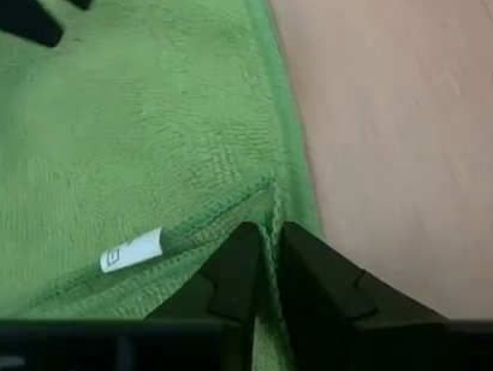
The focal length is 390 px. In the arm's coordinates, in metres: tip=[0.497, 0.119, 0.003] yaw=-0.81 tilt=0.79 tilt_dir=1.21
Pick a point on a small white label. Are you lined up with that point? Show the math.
Small white label: pixel (131, 251)
Spot straight below the gripper: (281, 239)
Gap right in the image ≈ -0.050 m
Gap up in the image ≈ -0.002 m
Image right, in the arm's axes = (cos(yaw), sin(yaw)) = (cos(-0.81), sin(-0.81)) = (0.689, -0.724)
Image up, in the arm's axes = (-sin(yaw), cos(yaw)) = (0.724, 0.689)
Move = gap right × image right + gap up × image up = -0.050 × (0.689, -0.724) + (-0.002) × (0.724, 0.689) = (-0.036, 0.035) m
Target = tip + move = (0.497, 0.119) + (-0.036, 0.035) = (0.461, 0.154) m
Length of the move = √((-0.036)² + 0.035²) = 0.050 m
Lined up (within 0.02 m)? 0.050 ≥ 0.02, so no
